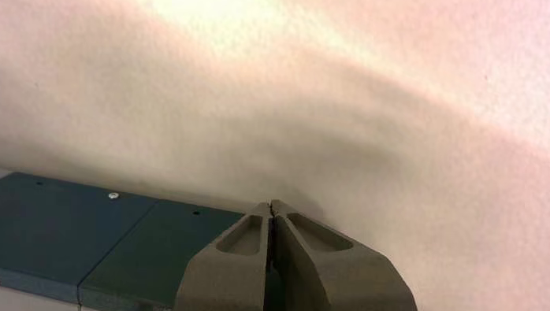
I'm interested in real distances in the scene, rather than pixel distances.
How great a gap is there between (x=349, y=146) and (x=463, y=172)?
2.32 inches

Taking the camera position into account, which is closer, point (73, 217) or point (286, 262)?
point (286, 262)

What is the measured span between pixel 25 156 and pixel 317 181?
191 millimetres

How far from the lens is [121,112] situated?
19.1 centimetres

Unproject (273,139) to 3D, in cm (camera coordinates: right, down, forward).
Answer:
(-0.1, -0.9, 18.5)

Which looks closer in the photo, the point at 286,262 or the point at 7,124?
the point at 286,262

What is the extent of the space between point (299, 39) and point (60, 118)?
0.152 m

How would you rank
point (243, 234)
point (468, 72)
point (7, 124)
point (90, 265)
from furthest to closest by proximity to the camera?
point (7, 124), point (468, 72), point (90, 265), point (243, 234)

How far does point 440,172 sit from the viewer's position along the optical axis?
181 millimetres

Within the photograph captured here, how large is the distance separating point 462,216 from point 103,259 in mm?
181

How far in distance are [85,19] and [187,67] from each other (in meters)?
0.063

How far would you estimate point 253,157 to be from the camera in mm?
190

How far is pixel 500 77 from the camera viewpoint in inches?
6.40

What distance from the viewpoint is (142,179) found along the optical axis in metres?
0.204

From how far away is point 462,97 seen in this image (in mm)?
167

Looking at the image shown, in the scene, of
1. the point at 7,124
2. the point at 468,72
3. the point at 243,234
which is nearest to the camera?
the point at 243,234

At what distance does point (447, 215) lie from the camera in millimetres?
188

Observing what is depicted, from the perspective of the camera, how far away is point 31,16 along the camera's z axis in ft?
0.583

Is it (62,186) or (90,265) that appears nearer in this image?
(90,265)

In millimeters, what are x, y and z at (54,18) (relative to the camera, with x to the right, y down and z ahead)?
(-123, -77, 177)

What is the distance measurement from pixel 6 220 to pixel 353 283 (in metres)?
0.168

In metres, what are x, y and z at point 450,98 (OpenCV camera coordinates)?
(0.084, -0.027, 0.168)

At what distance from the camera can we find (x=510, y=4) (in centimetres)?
15.3
